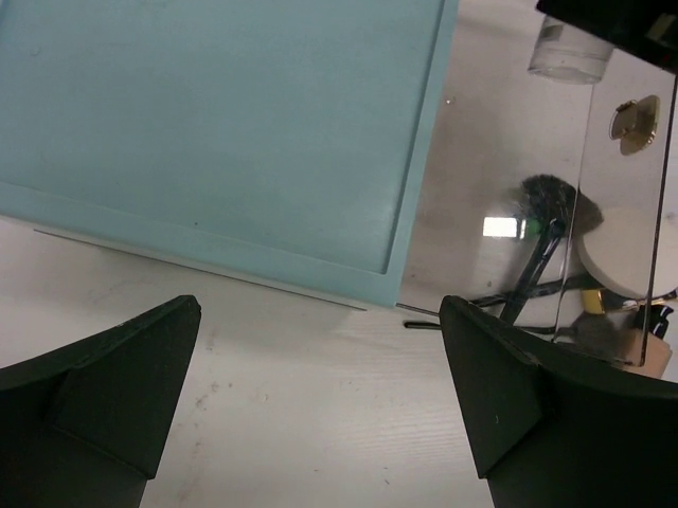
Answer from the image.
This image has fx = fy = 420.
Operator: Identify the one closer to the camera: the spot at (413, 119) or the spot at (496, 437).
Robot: The spot at (496, 437)
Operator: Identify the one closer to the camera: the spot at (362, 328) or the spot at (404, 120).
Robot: The spot at (404, 120)
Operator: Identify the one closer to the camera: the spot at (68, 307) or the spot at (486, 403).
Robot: The spot at (486, 403)
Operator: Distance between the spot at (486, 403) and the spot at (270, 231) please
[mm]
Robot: 132mm
